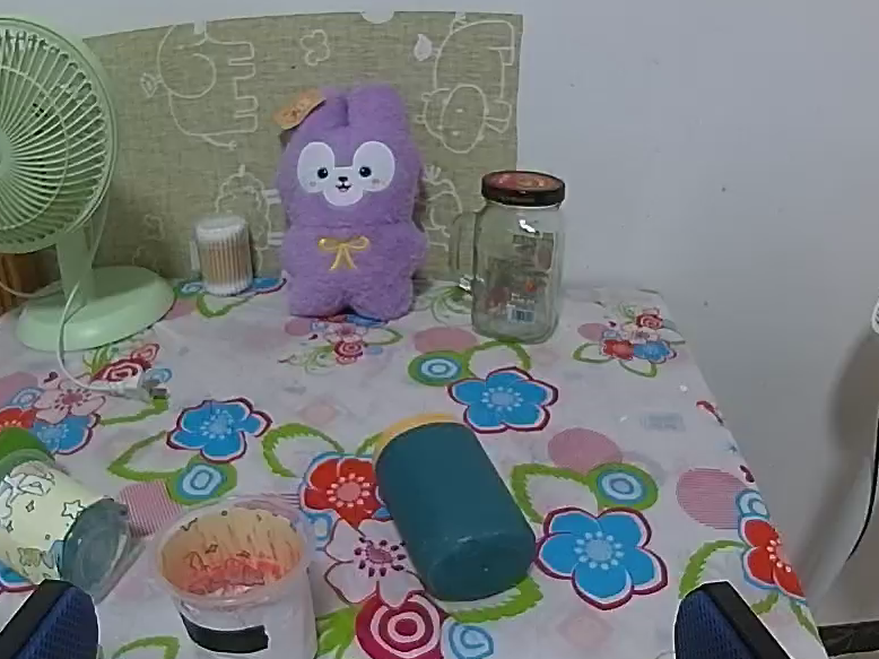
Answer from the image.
To bring the patterned cup located at column 46, row 528 to the middle of the view, should the viewport pan right or left? left
Which half of the photo, right or left, would you crop off to keep the patterned cup located at column 46, row 528? right
